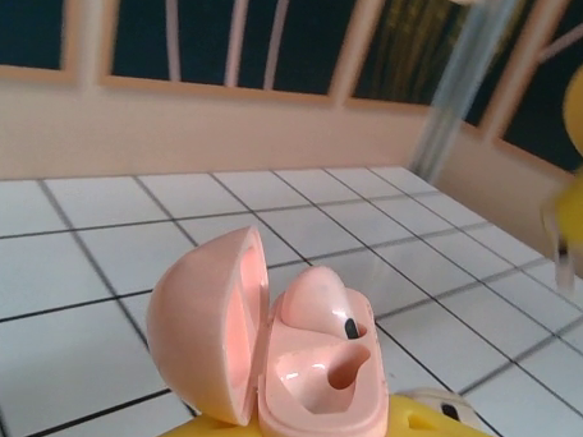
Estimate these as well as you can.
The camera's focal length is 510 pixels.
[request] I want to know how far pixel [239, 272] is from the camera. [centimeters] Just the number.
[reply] 8.2
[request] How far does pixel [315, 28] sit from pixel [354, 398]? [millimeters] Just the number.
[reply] 620
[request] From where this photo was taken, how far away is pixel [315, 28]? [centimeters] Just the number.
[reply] 63.7
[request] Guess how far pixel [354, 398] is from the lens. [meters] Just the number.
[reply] 0.075
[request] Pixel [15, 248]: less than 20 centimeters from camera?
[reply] No
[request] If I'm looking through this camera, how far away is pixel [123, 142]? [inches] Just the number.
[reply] 21.9
